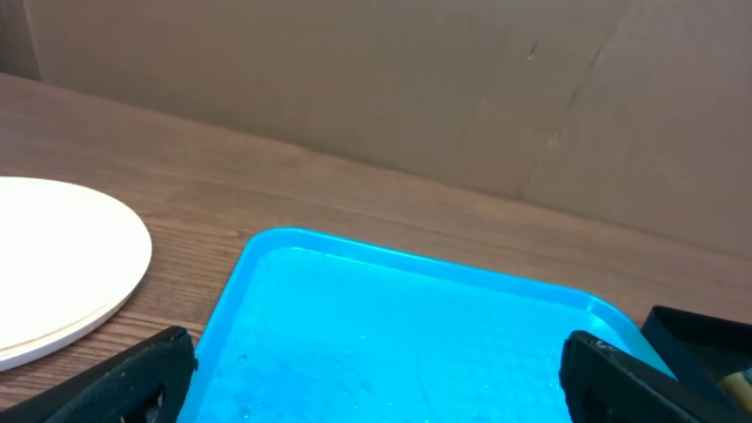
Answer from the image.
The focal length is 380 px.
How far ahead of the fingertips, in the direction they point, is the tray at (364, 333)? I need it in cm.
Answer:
About 16.6 cm, forward only.
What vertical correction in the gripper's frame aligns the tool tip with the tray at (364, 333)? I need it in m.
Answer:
Move 0.154 m down.
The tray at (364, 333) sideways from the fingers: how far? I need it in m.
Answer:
That's 0.011 m to the left.
